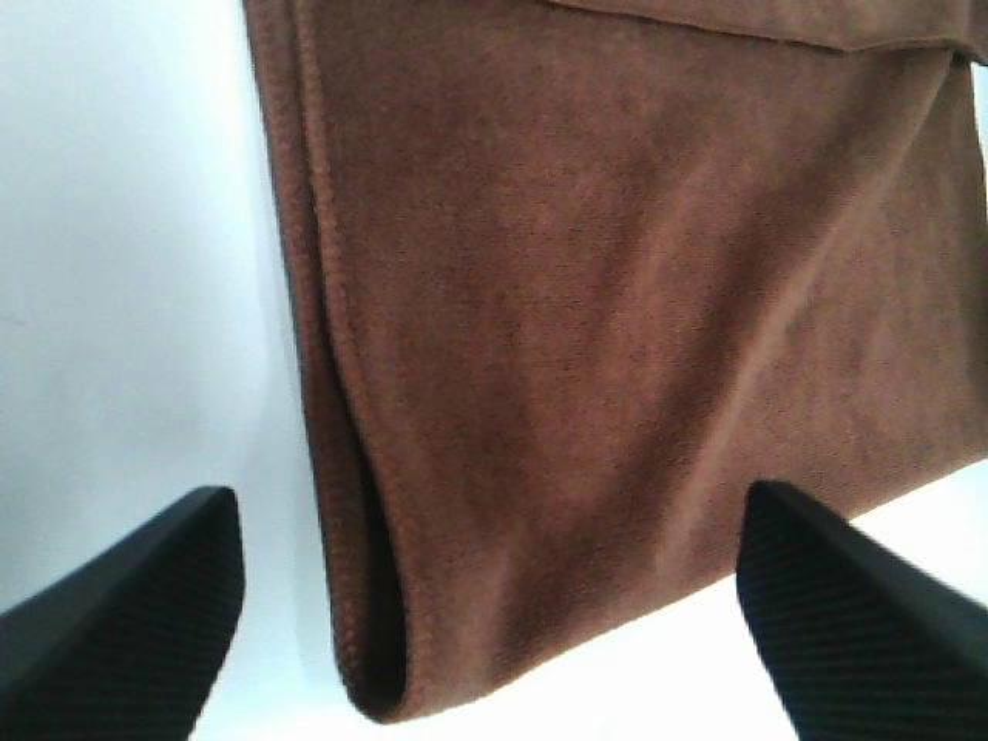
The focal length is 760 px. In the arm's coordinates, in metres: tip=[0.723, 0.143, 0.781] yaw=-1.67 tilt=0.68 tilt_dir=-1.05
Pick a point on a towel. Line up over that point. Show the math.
Towel: pixel (618, 309)
Going straight down, the gripper lands at: (348, 483)
Error right in the picture ≈ 0.085 m
Error up in the picture ≈ 0.041 m
Picture right, in the arm's axes = (cos(yaw), sin(yaw)) = (cos(-1.67), sin(-1.67)) = (-0.099, -0.995)
Picture up, in the arm's axes = (-sin(yaw), cos(yaw)) = (0.995, -0.099)
Move = error right * picture right + error up * picture up = 0.085 * (-0.099, -0.995) + 0.041 * (0.995, -0.099) = (0.032, -0.089) m
New position = tip + move = (0.723, 0.143) + (0.032, -0.089) = (0.755, 0.054) m
Distance to move = sqrt(0.032^2 + (-0.089)^2) = 0.095 m
Already lined up (within 0.02 m)? 0.095 >= 0.02, so no
